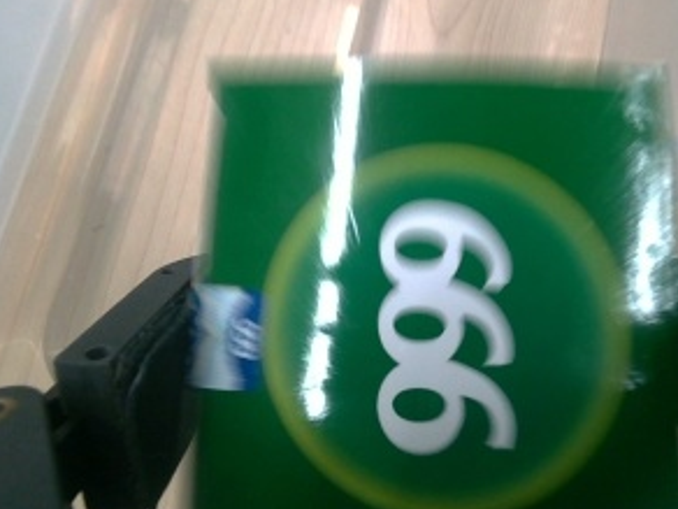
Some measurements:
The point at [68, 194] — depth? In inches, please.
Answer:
7.5
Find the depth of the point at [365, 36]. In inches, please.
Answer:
7.6
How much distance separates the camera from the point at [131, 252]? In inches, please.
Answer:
7.3
